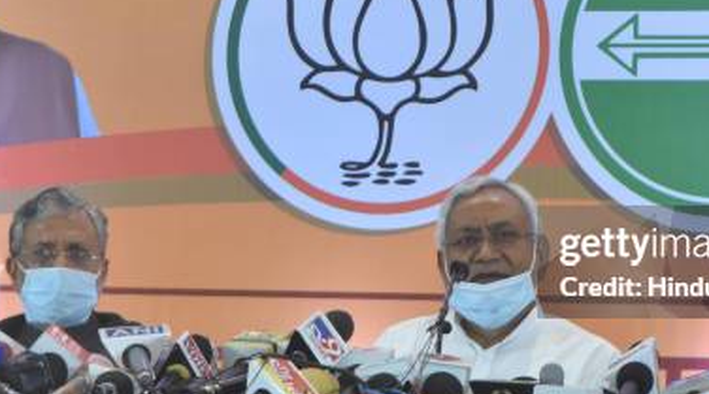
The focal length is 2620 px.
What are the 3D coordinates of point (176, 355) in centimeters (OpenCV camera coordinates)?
(-36, 32, 525)

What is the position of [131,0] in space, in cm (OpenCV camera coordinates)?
(-81, -71, 946)

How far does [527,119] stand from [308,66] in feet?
2.68

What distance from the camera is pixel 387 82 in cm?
907

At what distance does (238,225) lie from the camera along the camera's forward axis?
9175 millimetres

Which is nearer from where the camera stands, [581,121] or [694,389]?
[694,389]

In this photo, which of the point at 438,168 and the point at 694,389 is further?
the point at 438,168

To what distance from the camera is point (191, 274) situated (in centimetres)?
921

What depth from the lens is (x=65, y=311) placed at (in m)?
7.97

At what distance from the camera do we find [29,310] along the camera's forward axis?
314 inches

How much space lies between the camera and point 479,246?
25.9 ft

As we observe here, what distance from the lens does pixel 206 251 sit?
9212mm

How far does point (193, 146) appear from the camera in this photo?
9270 mm

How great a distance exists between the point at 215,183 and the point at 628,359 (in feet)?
15.4

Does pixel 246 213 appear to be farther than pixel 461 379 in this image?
Yes

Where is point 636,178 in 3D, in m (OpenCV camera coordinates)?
(0.94, -0.06, 8.68)

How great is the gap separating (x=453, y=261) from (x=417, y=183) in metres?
1.00

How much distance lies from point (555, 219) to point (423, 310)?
1.85 ft

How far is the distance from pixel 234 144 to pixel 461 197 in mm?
1306

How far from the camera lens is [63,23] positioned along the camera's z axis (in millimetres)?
9575

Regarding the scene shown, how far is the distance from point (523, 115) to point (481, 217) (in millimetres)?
968
